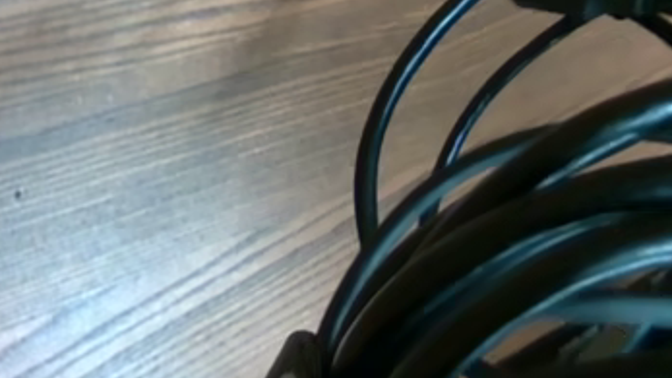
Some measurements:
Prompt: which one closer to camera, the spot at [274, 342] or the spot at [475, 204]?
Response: the spot at [475, 204]

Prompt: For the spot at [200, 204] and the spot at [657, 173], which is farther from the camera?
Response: the spot at [200, 204]

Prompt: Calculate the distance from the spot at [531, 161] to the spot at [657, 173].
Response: approximately 1.7 cm

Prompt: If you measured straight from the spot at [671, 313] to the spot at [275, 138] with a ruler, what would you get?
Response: approximately 26.1 cm

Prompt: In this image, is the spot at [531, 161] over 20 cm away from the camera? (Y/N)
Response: N

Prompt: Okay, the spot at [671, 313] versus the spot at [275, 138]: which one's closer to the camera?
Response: the spot at [671, 313]

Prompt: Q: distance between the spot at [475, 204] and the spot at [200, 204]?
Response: approximately 25.6 cm

